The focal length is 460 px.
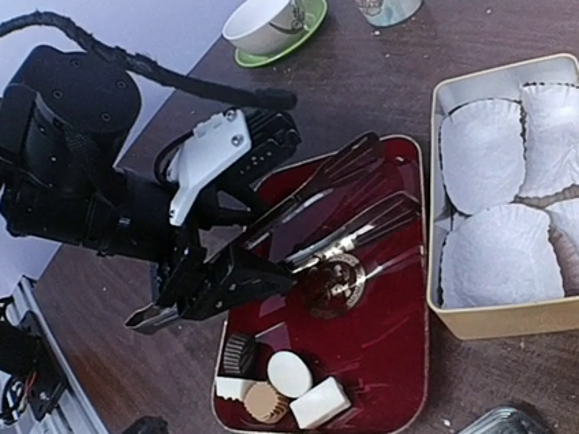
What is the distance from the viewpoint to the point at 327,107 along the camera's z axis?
484 mm

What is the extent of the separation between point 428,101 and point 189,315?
27.9 cm

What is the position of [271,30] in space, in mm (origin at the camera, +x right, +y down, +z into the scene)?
(-25, -230, 543)

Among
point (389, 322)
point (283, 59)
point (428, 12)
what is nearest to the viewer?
point (389, 322)

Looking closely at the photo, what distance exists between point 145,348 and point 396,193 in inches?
11.20

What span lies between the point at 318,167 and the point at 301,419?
217mm

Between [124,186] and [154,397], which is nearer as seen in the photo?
[124,186]

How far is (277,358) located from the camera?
32.2 cm

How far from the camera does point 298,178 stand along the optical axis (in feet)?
1.407

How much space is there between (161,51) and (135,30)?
0.201 ft

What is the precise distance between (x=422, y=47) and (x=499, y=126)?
171 millimetres

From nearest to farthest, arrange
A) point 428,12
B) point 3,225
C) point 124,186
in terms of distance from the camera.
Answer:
point 124,186 < point 428,12 < point 3,225

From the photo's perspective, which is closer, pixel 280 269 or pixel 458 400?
pixel 458 400

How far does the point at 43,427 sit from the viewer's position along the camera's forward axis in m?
0.456

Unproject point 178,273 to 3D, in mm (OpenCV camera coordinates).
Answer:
(-71, 36, 288)

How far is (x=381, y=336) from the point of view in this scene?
1.004 feet

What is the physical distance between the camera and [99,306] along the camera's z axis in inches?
20.73

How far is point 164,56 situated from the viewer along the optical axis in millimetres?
765

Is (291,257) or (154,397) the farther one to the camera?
(154,397)

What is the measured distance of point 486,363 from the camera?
0.842 feet

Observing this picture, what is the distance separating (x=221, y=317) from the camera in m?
0.403

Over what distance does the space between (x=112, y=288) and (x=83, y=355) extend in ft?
0.290

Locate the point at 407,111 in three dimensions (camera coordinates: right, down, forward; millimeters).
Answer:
(109, -98, 412)
